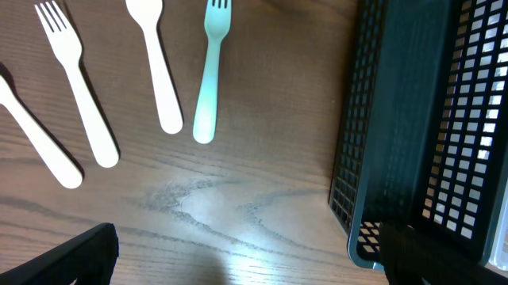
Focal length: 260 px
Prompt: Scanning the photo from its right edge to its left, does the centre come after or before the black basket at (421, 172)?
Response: after

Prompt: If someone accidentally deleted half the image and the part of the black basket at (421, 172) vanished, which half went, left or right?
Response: right

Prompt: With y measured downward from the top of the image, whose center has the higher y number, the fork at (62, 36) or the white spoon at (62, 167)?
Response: the white spoon

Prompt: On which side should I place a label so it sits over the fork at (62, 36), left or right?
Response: left

